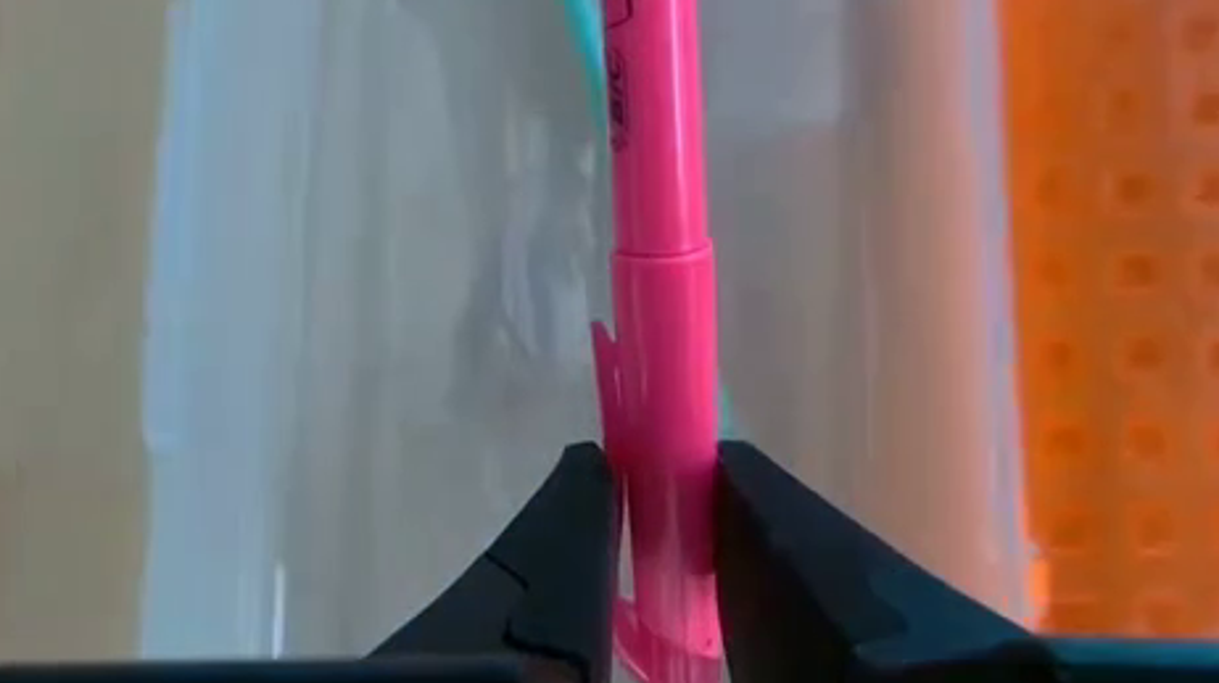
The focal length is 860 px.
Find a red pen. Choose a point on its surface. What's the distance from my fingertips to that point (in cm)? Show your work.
Where the fingertips would meet: pixel (663, 480), depth ≈ 10.9 cm
Red pen: pixel (655, 362), depth ≈ 9.4 cm
Forward = object depth − fingertip depth = 9.4 − 10.9 = -1.5 cm
Right of the fingertips ≈ -0.2 cm
Down from the fingertips ≈ -1.5 cm
Straight-line distance = √(forward² + right² + down²) = √((-1.5)² + (-0.2)² + (-1.5)²) = 2.1 cm
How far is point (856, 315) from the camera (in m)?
0.17
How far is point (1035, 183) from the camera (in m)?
0.17
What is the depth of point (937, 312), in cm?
17.0
